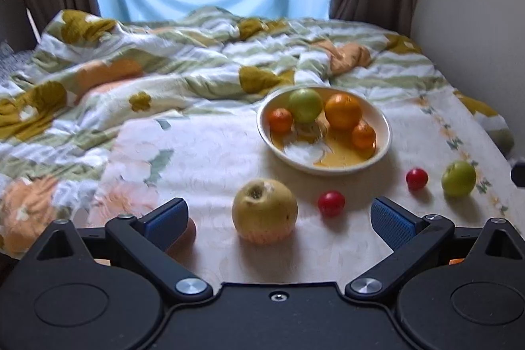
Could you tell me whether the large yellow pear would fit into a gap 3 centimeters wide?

No.

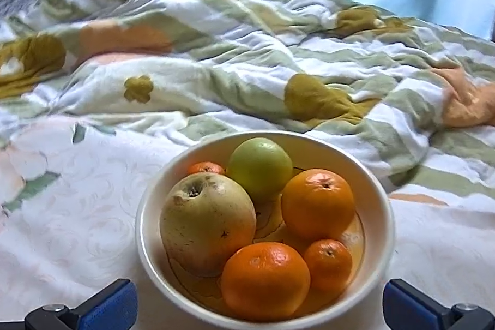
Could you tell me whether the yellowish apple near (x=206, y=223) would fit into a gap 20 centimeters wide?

Yes.

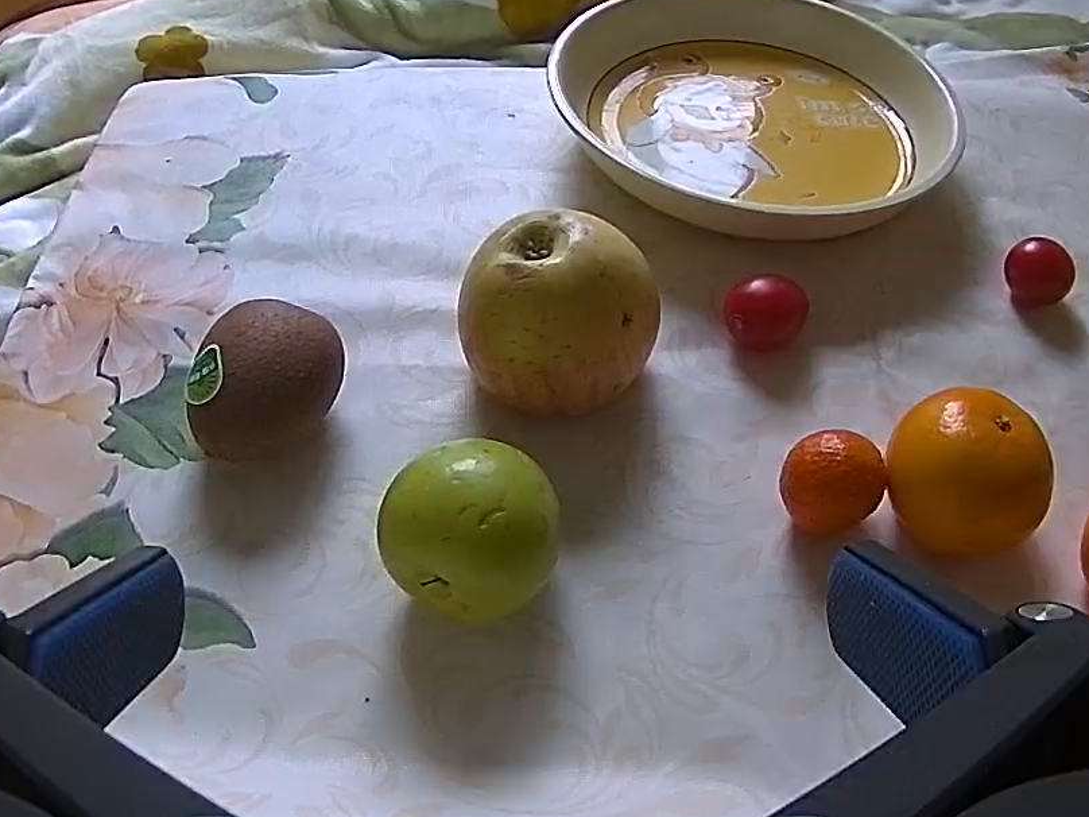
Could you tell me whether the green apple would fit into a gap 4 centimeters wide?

No.

